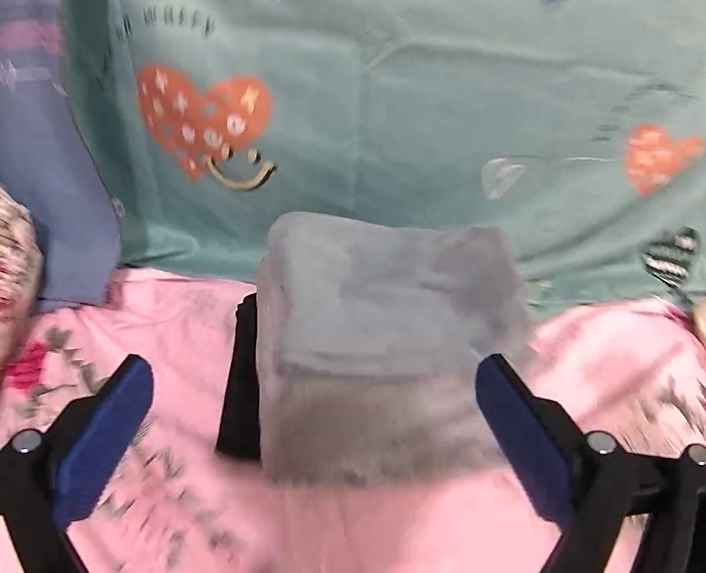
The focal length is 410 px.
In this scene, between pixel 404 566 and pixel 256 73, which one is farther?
pixel 256 73

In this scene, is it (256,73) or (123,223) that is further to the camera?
(123,223)

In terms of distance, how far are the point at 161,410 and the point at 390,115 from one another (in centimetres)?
35.7

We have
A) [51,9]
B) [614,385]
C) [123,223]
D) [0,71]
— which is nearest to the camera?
[51,9]

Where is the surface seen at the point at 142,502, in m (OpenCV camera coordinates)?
(-0.166, 0.185, 0.268)

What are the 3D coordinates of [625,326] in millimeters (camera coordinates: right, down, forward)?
(380, 65, 472)

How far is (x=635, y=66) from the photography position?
13.64 inches

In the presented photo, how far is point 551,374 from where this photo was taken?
1.335 feet

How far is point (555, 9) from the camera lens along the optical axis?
1.023ft

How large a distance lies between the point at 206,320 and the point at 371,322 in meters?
0.186

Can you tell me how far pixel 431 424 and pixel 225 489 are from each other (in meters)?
0.171

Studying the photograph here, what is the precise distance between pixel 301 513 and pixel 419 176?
1.135ft

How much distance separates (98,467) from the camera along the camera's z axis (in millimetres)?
70

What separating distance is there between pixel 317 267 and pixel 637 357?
0.439m

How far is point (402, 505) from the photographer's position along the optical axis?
0.307 metres

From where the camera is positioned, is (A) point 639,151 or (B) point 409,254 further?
(A) point 639,151

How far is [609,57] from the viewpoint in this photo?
342 mm

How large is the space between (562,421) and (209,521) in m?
0.293

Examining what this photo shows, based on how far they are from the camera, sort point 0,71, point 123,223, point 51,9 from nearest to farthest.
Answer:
1. point 51,9
2. point 0,71
3. point 123,223

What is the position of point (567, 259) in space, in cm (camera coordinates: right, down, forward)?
(29.2, -2.9, 49.5)

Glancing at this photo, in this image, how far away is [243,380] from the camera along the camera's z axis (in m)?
0.330

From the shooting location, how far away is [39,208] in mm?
349

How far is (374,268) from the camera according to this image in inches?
13.19
